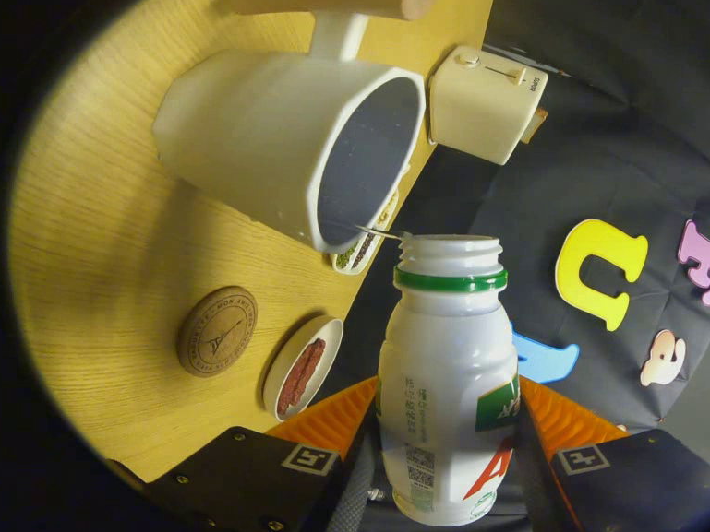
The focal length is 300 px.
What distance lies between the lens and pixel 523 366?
0.669 m

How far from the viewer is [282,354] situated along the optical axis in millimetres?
336

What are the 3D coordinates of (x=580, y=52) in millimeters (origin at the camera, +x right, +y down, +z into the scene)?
(621, -807, 515)

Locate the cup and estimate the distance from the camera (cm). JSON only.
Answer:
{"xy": [288, 142], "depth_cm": 7.4}

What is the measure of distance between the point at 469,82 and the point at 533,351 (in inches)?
28.80

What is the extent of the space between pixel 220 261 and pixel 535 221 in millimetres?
749

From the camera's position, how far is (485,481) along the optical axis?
93mm

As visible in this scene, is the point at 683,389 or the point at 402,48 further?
the point at 683,389

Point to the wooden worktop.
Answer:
(103,220)

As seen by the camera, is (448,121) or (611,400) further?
(611,400)

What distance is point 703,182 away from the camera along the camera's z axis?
20.85 inches

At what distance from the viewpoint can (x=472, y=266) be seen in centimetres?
8.9

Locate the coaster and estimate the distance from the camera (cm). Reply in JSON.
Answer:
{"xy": [216, 331], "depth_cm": 22.1}

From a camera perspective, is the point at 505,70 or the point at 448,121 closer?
the point at 505,70

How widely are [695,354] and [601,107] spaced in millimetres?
1168

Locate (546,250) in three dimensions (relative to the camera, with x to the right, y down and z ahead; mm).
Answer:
(492, -47, 674)

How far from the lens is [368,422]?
0.106 metres

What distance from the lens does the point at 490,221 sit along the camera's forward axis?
2.309 feet

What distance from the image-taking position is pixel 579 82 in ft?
2.158

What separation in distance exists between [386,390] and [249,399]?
1.029ft
